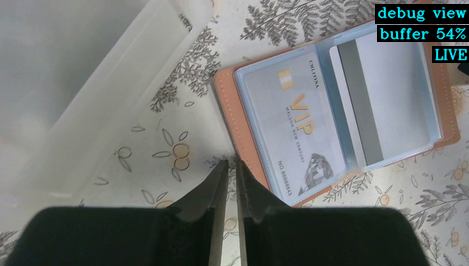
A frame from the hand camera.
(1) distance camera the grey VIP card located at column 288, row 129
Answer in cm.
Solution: 15.0 centimetres
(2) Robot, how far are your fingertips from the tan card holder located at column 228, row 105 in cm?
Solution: 3.7 centimetres
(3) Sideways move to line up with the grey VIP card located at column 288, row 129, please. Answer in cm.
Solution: right: 3.5 centimetres
